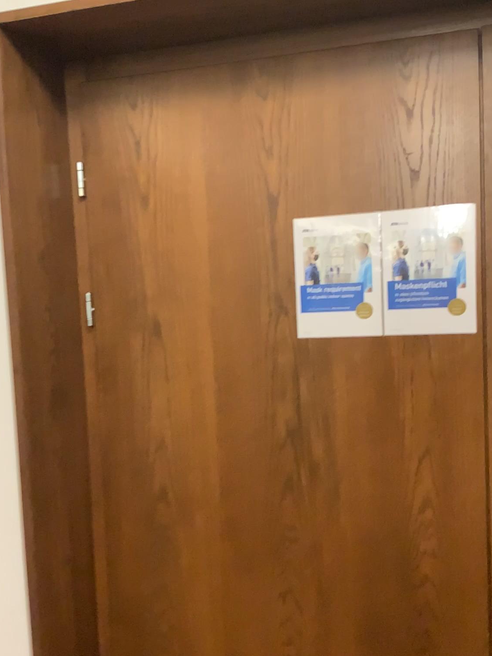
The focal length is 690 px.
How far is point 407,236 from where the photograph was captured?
1.65 meters

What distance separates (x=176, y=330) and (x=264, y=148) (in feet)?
1.69

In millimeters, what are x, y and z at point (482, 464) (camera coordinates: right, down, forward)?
(562, 324, 1631)

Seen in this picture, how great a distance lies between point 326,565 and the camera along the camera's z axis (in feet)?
5.77

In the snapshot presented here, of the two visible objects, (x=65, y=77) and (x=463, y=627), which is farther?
(x=65, y=77)

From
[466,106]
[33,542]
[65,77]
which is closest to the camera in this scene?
[466,106]

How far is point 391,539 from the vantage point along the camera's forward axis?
171cm

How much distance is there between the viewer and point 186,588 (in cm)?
187

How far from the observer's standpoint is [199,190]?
178 cm

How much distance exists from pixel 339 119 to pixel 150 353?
766mm

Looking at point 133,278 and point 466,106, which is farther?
point 133,278

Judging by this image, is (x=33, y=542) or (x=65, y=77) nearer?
(x=33, y=542)

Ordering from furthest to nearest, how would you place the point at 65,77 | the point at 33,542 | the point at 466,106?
the point at 65,77, the point at 33,542, the point at 466,106

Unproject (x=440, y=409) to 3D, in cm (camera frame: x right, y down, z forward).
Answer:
(47, 19, 165)

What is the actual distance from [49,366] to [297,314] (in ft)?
2.14

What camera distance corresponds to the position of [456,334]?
5.31 feet

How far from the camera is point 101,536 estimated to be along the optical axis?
6.44 feet

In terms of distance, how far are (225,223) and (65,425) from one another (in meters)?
0.67

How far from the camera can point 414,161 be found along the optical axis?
5.35 ft

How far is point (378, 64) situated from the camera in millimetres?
1647

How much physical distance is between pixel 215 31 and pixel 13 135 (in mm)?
551

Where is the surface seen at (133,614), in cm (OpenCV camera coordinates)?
(-31, 79, 191)

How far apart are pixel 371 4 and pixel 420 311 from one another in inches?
27.6
